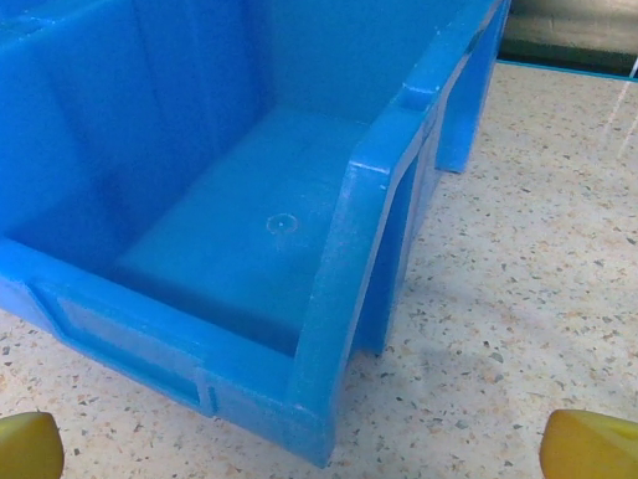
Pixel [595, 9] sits 14.8 in from the camera.
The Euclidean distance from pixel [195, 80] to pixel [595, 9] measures 12.1 in.
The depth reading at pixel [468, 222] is 10.2 in.
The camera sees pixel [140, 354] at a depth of 6.2 in.
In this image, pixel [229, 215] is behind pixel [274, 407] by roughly 5.2 in.
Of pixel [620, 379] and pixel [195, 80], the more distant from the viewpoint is pixel [195, 80].
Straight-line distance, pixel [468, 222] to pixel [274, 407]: 6.6 in.
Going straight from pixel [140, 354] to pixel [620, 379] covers 7.2 in.
